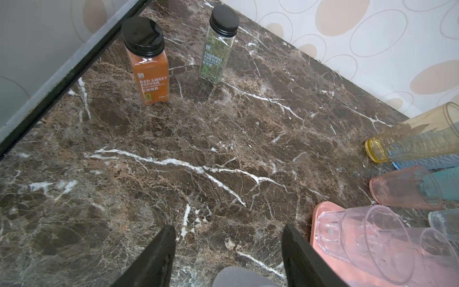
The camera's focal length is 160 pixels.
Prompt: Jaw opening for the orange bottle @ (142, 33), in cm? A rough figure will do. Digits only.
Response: 4

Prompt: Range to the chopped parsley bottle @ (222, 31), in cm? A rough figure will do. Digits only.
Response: 23

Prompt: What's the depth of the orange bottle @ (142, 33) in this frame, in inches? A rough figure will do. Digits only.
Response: 7

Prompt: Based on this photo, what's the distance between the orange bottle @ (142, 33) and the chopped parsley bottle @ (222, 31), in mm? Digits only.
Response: 106

